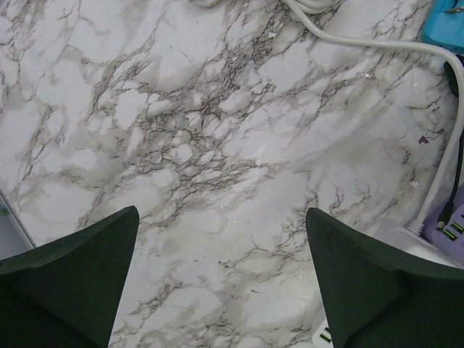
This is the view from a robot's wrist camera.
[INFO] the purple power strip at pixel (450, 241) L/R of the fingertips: right
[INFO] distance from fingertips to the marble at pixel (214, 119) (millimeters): 216
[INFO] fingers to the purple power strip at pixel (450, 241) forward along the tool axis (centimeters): 4.5
